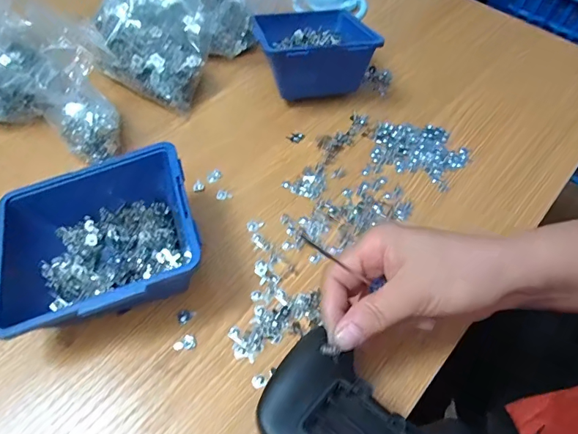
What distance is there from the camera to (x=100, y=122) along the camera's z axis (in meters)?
0.410

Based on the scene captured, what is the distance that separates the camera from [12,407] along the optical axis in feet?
0.951

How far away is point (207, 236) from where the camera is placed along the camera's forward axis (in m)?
0.368

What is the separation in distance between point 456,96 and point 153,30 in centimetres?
35.6

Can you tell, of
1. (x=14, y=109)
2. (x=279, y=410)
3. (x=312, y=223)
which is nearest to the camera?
(x=279, y=410)

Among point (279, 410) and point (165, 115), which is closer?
point (279, 410)

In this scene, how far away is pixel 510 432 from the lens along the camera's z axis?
0.349m

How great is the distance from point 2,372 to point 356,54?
39.5 centimetres

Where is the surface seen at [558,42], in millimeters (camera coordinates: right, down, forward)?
(378, -245, 575)

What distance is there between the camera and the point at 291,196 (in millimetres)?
394

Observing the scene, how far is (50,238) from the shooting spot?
0.341 metres

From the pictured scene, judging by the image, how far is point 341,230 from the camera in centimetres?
37.4

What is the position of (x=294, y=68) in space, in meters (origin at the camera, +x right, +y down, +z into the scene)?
(0.005, -0.149, 0.420)

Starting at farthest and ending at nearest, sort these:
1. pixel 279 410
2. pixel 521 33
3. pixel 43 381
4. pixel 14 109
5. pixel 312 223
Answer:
pixel 521 33 → pixel 14 109 → pixel 312 223 → pixel 43 381 → pixel 279 410

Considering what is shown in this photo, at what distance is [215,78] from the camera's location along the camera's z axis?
0.489 metres

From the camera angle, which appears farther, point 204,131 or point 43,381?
point 204,131

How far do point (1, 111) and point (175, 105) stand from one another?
16.7 centimetres

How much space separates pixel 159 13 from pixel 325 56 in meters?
0.202

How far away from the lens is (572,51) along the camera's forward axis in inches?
21.98

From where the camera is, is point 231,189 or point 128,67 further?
point 128,67

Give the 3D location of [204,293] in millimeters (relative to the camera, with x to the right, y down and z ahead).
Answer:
(-68, 61, 338)

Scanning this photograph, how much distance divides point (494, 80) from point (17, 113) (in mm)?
536
